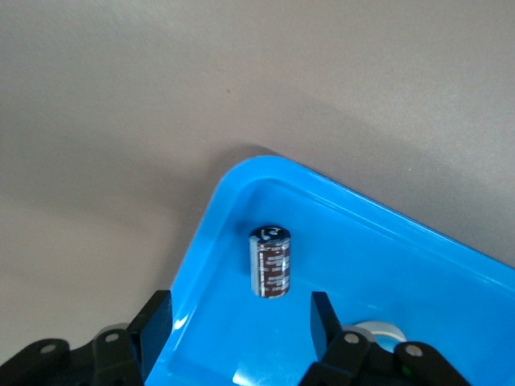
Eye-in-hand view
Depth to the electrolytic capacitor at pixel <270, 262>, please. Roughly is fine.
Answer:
~9 inches
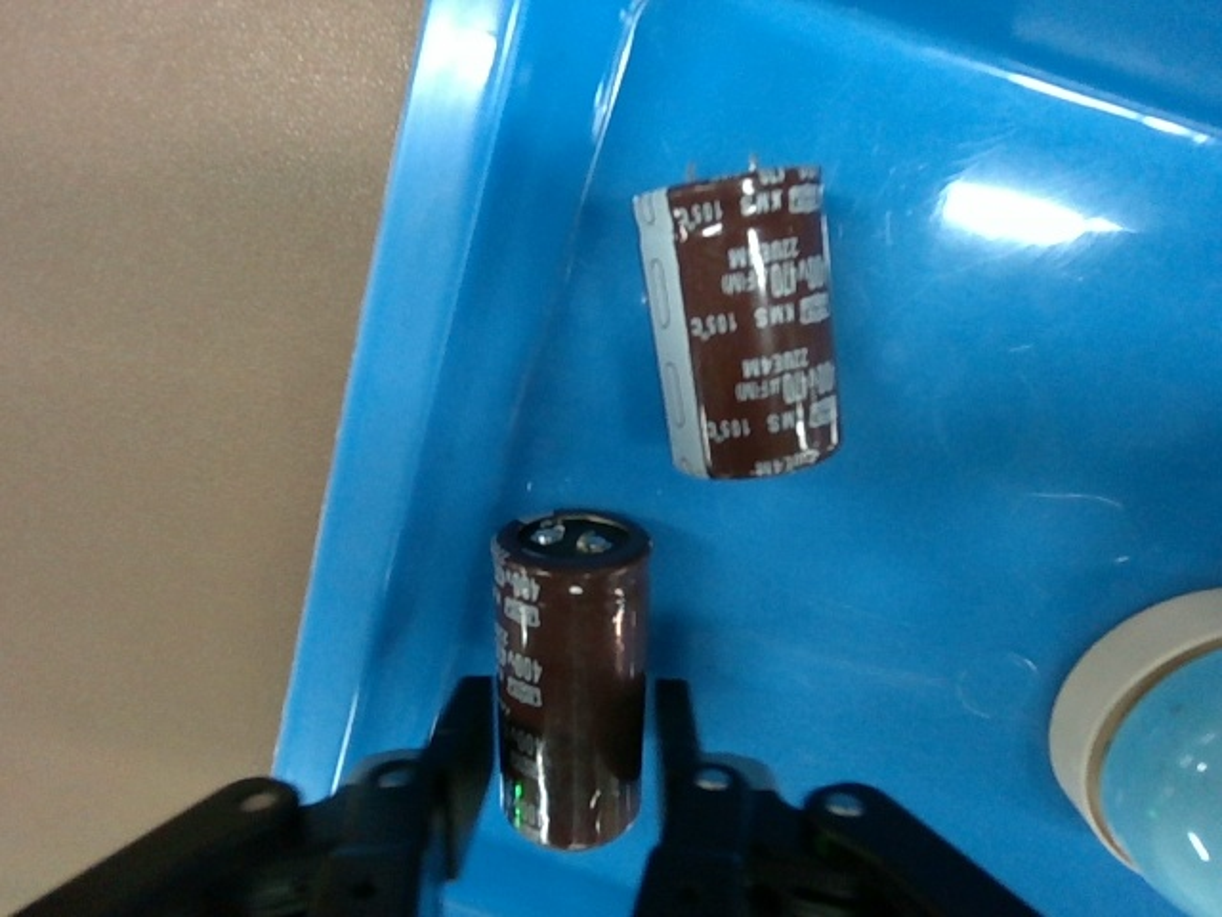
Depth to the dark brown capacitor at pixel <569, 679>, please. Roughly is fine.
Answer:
~5 inches
